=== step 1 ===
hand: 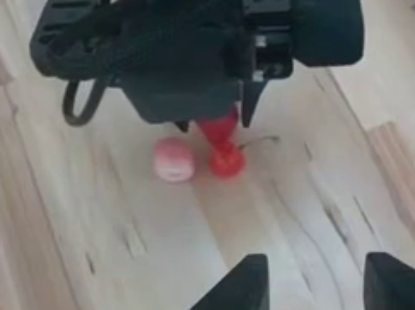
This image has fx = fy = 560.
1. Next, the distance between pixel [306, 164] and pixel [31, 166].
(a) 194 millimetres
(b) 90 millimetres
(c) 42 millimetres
(a) 194 millimetres
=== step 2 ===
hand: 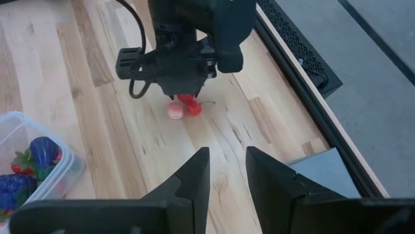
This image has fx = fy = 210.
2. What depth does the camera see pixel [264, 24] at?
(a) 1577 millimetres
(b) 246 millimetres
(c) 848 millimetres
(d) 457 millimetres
(d) 457 millimetres
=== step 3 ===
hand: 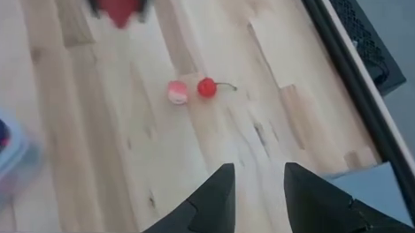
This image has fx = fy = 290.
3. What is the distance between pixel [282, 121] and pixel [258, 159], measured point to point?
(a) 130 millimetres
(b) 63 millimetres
(b) 63 millimetres
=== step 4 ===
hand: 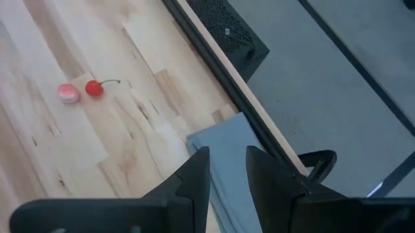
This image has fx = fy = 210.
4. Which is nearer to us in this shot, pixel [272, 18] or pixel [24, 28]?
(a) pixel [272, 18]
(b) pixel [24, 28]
(b) pixel [24, 28]
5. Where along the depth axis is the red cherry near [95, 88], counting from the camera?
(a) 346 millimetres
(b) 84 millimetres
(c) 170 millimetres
(a) 346 millimetres
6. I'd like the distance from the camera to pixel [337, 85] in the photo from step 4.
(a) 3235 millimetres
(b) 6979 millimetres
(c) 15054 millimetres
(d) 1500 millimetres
(d) 1500 millimetres
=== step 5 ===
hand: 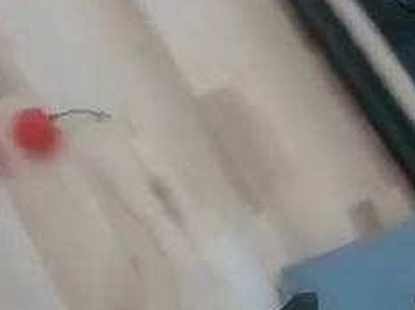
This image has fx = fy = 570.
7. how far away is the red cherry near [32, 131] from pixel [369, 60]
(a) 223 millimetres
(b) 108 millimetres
(a) 223 millimetres
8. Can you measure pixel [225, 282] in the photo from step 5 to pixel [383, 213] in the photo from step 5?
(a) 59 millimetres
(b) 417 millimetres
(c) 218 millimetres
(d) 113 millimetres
(d) 113 millimetres
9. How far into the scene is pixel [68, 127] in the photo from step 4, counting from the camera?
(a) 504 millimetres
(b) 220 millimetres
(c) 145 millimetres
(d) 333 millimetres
(d) 333 millimetres
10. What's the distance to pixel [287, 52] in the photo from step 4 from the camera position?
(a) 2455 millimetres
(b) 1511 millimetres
(b) 1511 millimetres
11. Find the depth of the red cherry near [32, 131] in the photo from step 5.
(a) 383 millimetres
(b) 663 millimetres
(a) 383 millimetres
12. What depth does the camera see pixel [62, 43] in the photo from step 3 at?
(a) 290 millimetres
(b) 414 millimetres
(b) 414 millimetres
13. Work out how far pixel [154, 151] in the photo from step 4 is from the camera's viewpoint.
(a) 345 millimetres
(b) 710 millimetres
(a) 345 millimetres
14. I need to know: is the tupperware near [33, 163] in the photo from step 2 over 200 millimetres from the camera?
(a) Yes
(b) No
(a) Yes
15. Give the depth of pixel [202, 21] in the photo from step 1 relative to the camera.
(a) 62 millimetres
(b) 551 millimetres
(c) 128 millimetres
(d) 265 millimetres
(d) 265 millimetres
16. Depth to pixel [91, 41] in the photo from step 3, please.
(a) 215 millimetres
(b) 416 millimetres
(b) 416 millimetres
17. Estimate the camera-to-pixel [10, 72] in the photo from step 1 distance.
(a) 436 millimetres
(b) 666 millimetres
(a) 436 millimetres
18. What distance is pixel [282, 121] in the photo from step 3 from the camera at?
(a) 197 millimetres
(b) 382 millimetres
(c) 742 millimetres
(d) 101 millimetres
(b) 382 millimetres
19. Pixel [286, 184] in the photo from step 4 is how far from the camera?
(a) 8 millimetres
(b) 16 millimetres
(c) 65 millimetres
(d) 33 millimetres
(c) 65 millimetres
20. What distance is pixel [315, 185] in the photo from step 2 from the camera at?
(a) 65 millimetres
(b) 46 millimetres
(a) 65 millimetres
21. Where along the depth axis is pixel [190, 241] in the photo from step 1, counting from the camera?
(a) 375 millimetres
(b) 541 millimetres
(a) 375 millimetres
